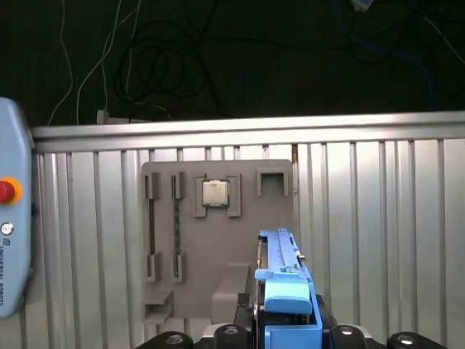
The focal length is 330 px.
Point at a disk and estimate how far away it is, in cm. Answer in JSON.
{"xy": [281, 265], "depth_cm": 16.1}
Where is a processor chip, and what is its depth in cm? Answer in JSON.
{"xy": [215, 193], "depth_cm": 43.3}
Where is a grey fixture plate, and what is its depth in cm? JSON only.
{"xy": [189, 253], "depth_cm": 44.7}
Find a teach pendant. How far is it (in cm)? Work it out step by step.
Position in the image: (11, 219)
Endpoints: (16, 102), (16, 310)
Apparent size = 310 - 102 = 208 px
Actual size ~ 27.8 cm
Distance from the camera = focal length * actual size / apparent size = 330 * 27.8 / 208 = 44.1 cm
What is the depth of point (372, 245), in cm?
45.0
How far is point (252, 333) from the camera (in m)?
0.12
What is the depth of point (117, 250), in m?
0.46
